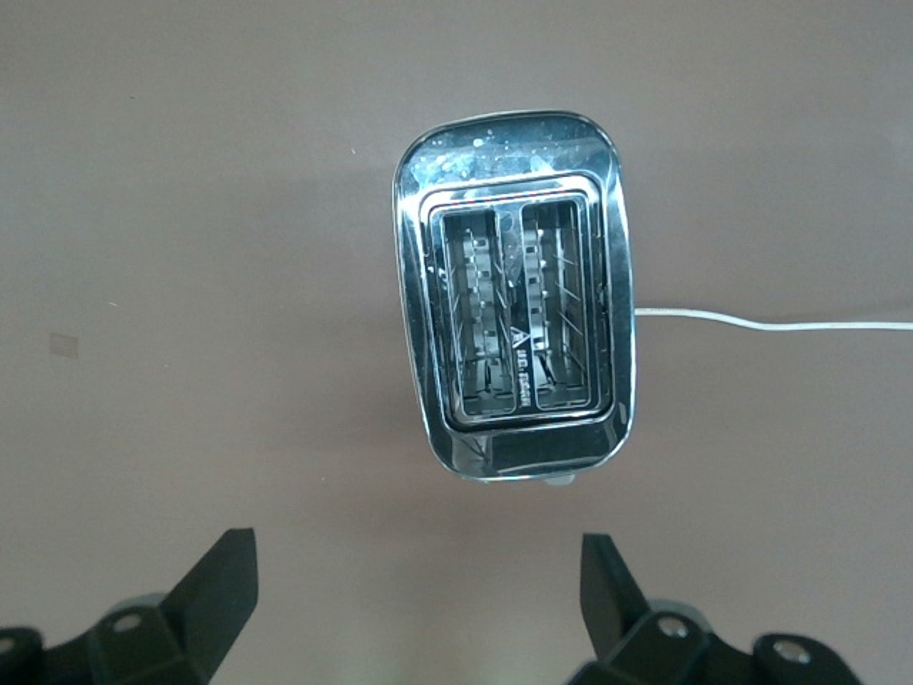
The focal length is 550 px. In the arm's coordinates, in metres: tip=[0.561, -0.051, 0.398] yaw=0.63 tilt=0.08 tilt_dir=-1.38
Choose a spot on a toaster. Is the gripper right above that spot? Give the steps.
Toaster: pixel (514, 334)
Spot straight below the gripper: (452, 371)
Error right in the image ≈ 0.042 m
Error up in the image ≈ 0.025 m
Image right, in the arm's axes = (cos(yaw), sin(yaw)) = (cos(0.63), sin(0.63)) = (0.808, 0.589)
Image up, in the arm's axes = (-sin(yaw), cos(yaw)) = (-0.589, 0.808)
Move = error right · image right + error up · image up = 0.042 · (0.808, 0.589) + 0.025 · (-0.589, 0.808) = (0.019, 0.045) m
New position = tip + move = (0.561, -0.051) + (0.019, 0.045) = (0.580, -0.006) m
Distance to move = √(0.019² + 0.045²) = 0.049 m
Lined up (within 0.02 m)? 0.049 ≥ 0.02, so no
